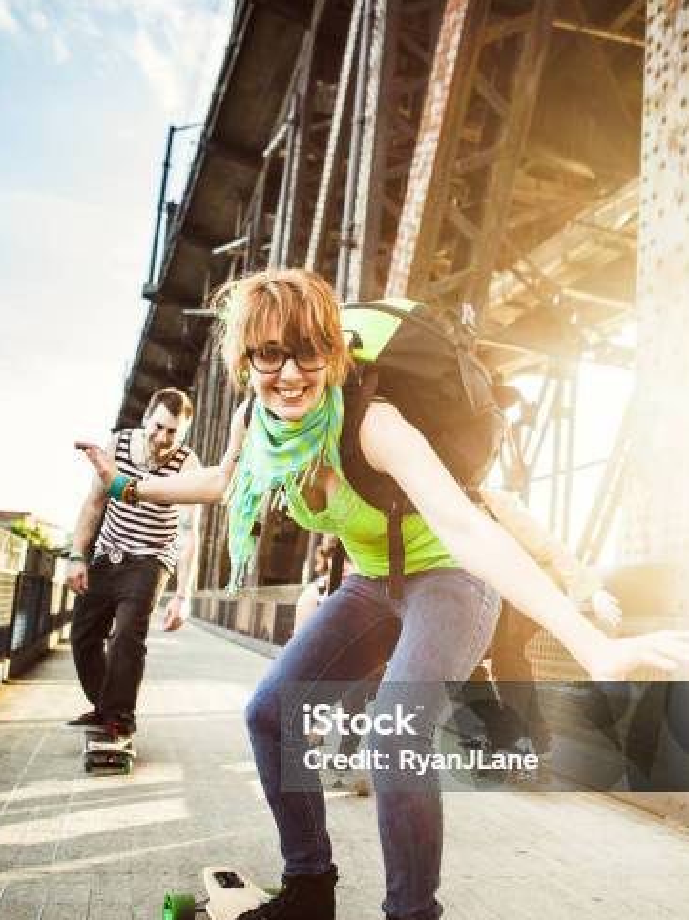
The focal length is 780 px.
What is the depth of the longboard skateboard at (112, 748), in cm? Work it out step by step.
Endpoints: (83, 752), (135, 752)
Real size ≈ 29.5 cm
Apparent size = 135 − 83 = 52 px
Distance from the camera = focal length × real size / apparent size = 780 × 29.5 / 52 = 442.5 cm
